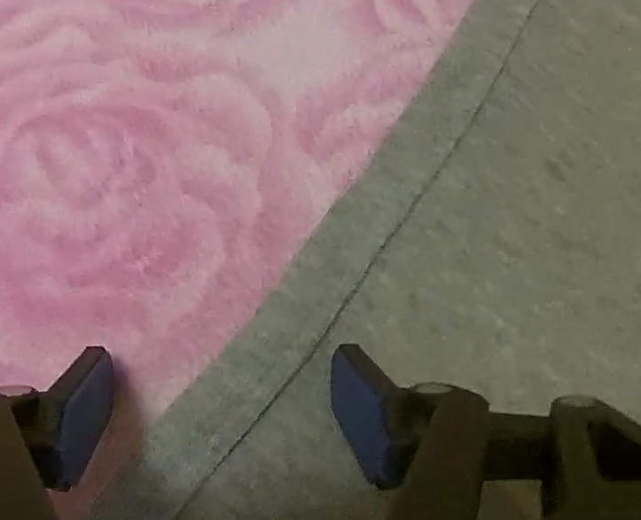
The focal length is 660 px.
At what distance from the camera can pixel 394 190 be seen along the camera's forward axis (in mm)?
184

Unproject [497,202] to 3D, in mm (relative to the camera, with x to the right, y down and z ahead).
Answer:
(50, -15, 183)

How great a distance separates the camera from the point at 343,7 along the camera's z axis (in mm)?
210

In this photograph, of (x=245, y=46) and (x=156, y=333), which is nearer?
(x=156, y=333)

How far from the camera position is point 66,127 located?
0.19 meters

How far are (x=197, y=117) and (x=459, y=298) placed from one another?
92 mm

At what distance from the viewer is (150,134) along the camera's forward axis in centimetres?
18.8

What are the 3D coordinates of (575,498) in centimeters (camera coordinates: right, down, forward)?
(3.1, 2.9, 7.2)

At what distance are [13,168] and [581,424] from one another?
0.17 meters

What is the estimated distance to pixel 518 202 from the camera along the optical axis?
18.3 cm

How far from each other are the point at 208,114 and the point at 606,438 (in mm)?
145

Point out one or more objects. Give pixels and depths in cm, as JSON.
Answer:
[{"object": "pink rose-patterned blanket", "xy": [83, 101], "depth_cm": 19.2}]

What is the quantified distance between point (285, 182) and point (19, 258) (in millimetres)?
78

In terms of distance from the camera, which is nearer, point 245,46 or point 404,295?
point 404,295

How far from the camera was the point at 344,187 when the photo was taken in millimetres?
184

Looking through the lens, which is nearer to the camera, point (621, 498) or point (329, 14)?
point (621, 498)

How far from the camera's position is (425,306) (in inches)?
6.74

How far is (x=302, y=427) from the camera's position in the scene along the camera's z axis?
15.7 centimetres
